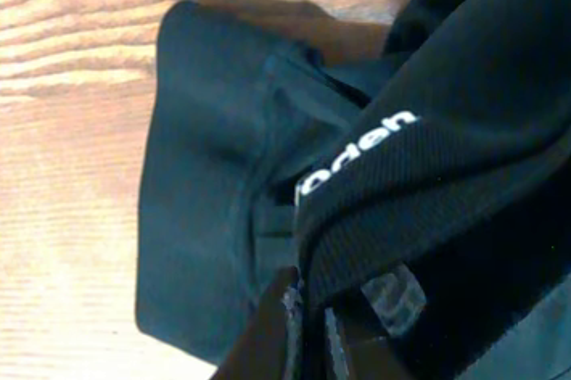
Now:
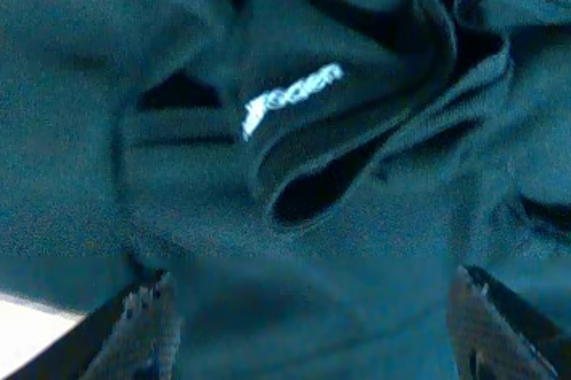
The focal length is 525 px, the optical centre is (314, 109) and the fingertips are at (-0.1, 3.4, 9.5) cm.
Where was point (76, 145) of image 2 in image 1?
[219, 221]
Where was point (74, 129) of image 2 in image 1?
[218, 207]
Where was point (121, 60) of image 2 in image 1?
[259, 155]
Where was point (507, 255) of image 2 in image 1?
out of view
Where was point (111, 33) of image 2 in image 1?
[252, 132]
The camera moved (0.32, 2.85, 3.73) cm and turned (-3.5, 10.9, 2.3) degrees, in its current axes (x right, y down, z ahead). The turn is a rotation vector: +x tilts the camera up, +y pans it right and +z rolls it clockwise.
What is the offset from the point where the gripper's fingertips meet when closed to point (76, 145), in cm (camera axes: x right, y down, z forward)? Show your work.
In image 1: (219, 221)
Lens distortion: small
Corrected for the turn = (219, 221) rotated by (3.5, -10.9, -2.3) degrees = (117, 199)
Shift in y = 199 - 145 = 54 px
Pixels from centre = 199 - 109 = 90 px
Depth = (focal length × move down - pixels from centre × move ahead) / shift = (525 × 2.85 - 90 × 3.73) / 54 = (1496.25 - 335.7) / 54 = 1160.55 / 54 = 21.5 cm
Right of the camera = (x - centre x) × depth / focal length = (76 - 314) × 21.5 / 525 = -9.7 cm
Down from the camera = (y - centre y) × depth / focal length = (145 - 109) × 21.5 / 525 = 1.5 cm
Offset = (right, down, depth) - fingertips = (-9.7, 1.5, 21.5) - (-0.1, 3.4, 9.5) = (-9.6, -1.9, 12.0) cm
Is that point where the fingertips would close? no
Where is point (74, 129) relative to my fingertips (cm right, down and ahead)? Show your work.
In image 1: (218, 207)
Lens distortion: small
Corrected for the turn = (218, 207) rotated by (3.5, -10.9, -2.3) degrees = (115, 184)
Shift in y = 184 - 129 = 55 px
Pixels from centre = 184 - 109 = 75 px
Depth = (focal length × move down - pixels from centre × move ahead) / shift = (525 × 2.85 - 75 × 3.73) / 55 = (1496.25 - 279.75) / 55 = 1216.5 / 55 = 22.1 cm
Right of the camera = (x - centre x) × depth / focal length = (74 - 314) × 22.1 / 525 = -10.1 cm
Down from the camera = (y - centre y) × depth / focal length = (129 - 109) × 22.1 / 525 = 0.8 cm
Offset = (right, down, depth) - fingertips = (-10.1, 0.8, 22.1) - (-0.1, 3.4, 9.5) = (-10.0, -2.6, 12.6) cm
Is that point where the fingertips would close? no
